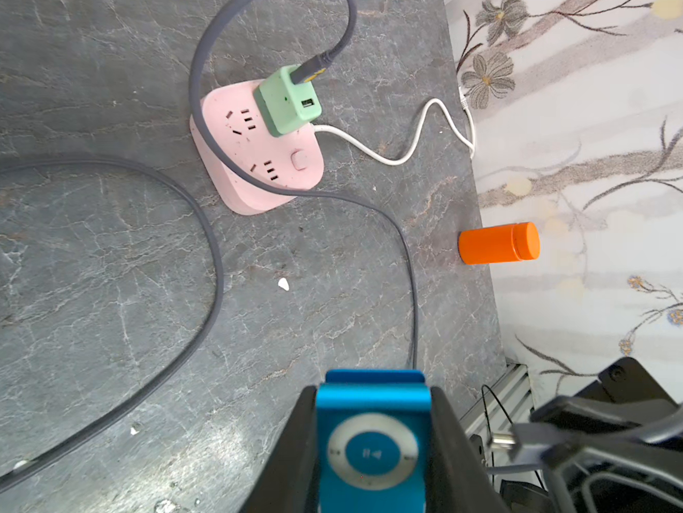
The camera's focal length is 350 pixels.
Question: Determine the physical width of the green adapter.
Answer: ~4.8 cm

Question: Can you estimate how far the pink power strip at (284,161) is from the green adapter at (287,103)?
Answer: ~5.3 cm

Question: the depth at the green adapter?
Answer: ~26.6 cm

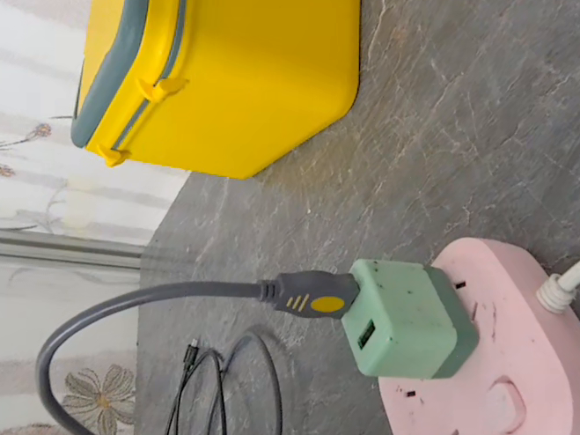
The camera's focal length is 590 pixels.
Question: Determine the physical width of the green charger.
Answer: ~5.1 cm

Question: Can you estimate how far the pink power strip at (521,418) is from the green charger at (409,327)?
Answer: ~4.9 cm

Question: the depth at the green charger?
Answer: ~21.4 cm

